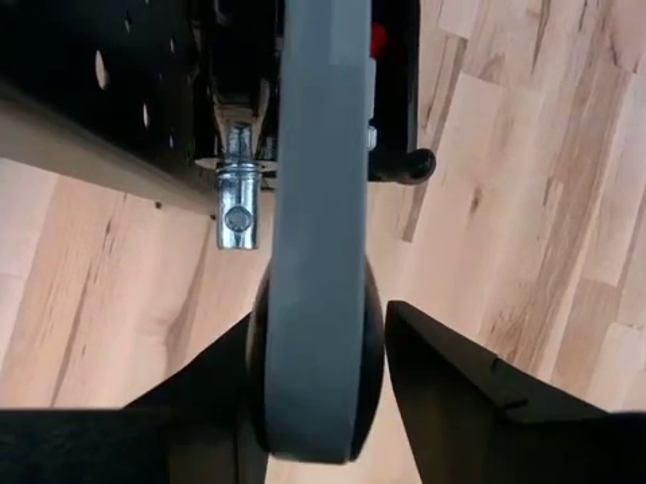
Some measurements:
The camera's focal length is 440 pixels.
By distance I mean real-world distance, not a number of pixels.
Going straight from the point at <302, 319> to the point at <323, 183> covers 2.1 centimeters.
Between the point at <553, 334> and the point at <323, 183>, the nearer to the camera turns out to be the point at <323, 183>.
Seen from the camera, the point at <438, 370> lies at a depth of 7.8 centimeters.
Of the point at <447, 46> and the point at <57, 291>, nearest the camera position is the point at <57, 291>.
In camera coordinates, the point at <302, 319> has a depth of 6.6 centimeters.
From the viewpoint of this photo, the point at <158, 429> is 3.4 centimeters away.
